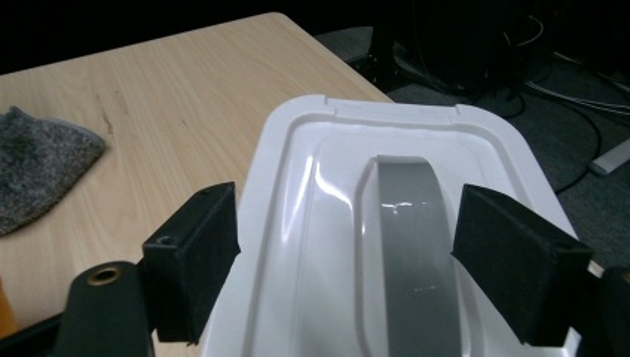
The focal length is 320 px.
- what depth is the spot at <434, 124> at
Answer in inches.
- 8.5 in
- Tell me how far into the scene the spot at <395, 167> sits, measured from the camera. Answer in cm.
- 14.7 cm
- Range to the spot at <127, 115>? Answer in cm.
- 40.9 cm
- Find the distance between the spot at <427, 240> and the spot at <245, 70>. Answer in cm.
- 43.0 cm
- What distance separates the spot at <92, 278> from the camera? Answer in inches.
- 2.4 in
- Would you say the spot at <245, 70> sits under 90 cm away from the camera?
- yes
